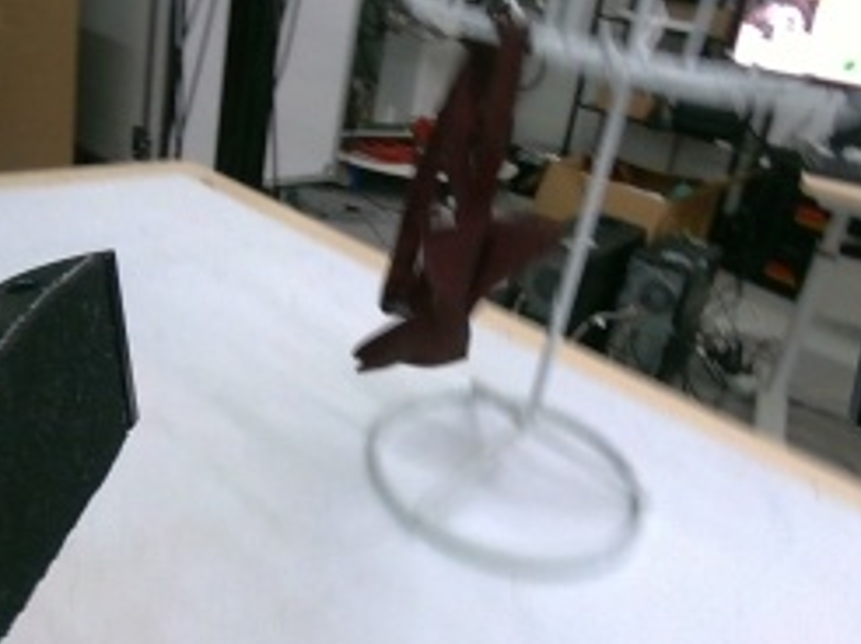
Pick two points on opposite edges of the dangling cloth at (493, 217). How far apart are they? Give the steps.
Real span: about 6.8 cm
Edges: (410, 184), (556, 243)
Apparent span = sqrt((556 - 410)^2 + (243 - 184)^2) = 157 px
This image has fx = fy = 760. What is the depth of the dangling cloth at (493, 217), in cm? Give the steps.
Distance from the camera = focal length * real span / apparent span = 760 * 6.8 / 157 = 32.9 cm
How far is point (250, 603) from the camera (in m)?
0.28
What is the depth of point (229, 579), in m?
0.28
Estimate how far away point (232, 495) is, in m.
0.33
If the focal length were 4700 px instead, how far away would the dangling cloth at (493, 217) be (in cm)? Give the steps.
Distance from the camera = focal length * real span / apparent span = 4700 * 6.8 / 157 = 203.6 cm
